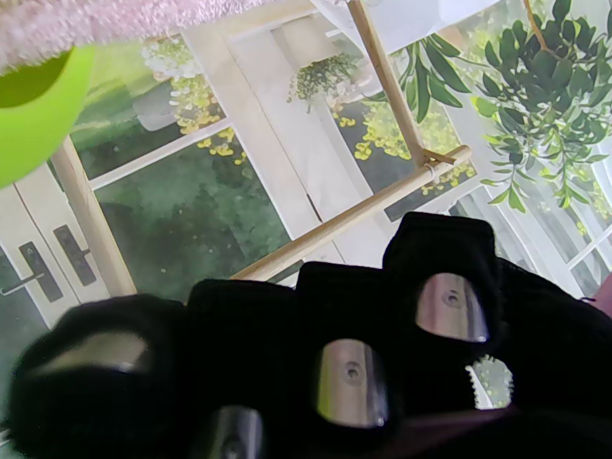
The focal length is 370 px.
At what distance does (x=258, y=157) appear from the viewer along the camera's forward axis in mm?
478

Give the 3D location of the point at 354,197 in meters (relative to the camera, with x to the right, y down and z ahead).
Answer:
(0.066, -0.043, 0.499)

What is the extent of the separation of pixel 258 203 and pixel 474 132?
1.160 ft

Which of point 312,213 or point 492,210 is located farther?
point 492,210

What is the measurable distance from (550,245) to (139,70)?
63.8 centimetres

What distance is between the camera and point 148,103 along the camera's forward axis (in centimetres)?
46.0

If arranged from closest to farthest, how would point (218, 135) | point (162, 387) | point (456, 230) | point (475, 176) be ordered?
1. point (162, 387)
2. point (456, 230)
3. point (218, 135)
4. point (475, 176)

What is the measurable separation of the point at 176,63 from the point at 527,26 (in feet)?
1.759

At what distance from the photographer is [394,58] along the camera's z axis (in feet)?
1.771

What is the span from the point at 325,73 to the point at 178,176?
23.9 cm

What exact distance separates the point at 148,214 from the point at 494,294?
0.439 meters

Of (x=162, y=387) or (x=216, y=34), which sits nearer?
(x=162, y=387)

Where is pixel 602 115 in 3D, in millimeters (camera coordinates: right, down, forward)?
(497, -192, 603)

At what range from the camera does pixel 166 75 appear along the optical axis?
465mm

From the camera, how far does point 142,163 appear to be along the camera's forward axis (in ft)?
1.495

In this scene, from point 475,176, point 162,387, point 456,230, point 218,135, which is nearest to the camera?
point 162,387

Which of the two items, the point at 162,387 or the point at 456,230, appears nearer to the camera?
the point at 162,387

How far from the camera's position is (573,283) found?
1.850 feet

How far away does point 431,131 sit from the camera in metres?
0.549

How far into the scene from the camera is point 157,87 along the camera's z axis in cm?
46.3

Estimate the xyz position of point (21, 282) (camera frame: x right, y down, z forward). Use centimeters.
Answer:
(-32.7, 6.1, 43.2)

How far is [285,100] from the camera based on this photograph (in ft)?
1.607

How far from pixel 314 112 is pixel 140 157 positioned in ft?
0.743
